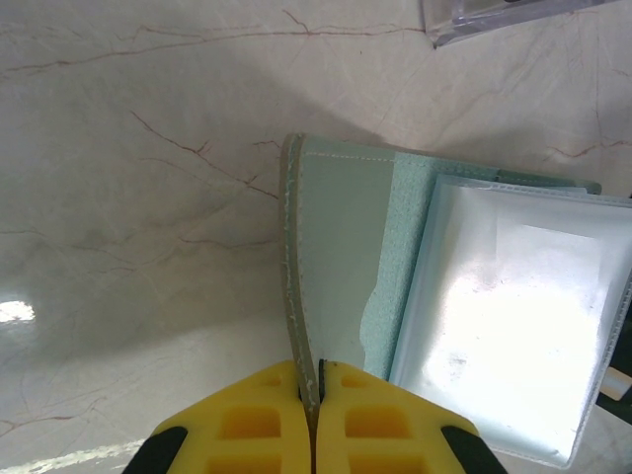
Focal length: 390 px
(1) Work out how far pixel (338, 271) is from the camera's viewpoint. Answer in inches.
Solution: 4.4 inches
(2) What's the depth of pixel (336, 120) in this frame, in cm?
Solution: 10.4 centimeters
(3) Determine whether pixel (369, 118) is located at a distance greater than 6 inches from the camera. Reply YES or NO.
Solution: NO
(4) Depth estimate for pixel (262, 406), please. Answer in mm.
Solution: 69 millimeters
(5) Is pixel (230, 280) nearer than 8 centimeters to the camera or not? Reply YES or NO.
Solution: NO
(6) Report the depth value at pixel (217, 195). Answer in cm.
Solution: 9.7 centimeters
